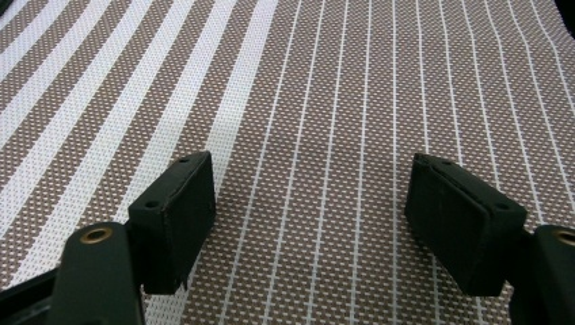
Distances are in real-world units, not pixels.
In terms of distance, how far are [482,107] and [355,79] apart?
0.056 meters

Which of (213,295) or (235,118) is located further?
(235,118)

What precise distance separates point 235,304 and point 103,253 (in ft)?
0.157

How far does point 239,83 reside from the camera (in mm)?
133

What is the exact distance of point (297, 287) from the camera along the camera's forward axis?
9.2 cm

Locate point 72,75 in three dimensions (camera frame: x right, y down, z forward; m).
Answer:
(-0.100, -0.041, 0.136)

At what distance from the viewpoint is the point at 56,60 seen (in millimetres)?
141

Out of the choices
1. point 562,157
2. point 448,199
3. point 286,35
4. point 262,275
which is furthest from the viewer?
point 286,35

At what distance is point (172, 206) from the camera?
0.209ft

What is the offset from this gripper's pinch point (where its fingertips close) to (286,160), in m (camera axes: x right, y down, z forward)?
(-0.009, -0.007, 0.002)

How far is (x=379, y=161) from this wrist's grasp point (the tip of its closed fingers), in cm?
2.8

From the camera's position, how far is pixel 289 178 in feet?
0.362

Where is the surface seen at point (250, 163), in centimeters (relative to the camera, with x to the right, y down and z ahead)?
(-1.4, 0.0, 11.4)

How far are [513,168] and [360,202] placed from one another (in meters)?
0.062

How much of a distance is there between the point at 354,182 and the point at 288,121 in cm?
3.7

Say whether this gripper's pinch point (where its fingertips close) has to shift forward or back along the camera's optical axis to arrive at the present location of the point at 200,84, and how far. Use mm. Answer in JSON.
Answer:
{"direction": "forward", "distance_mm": 21}

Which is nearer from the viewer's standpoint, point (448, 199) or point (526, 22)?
point (448, 199)

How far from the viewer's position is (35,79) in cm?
13.5

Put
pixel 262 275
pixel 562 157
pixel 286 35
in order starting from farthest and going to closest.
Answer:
pixel 286 35
pixel 562 157
pixel 262 275

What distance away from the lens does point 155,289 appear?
66 millimetres

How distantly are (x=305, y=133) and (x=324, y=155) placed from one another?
1.2cm

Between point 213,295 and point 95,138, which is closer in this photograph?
point 213,295

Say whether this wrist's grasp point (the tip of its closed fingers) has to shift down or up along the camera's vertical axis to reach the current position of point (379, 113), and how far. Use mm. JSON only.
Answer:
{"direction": "up", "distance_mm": 28}

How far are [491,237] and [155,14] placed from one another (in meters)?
0.177

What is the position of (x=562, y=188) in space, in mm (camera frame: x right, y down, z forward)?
(102, 10, 108)

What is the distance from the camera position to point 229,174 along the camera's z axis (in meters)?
0.111

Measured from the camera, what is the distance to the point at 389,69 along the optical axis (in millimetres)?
138
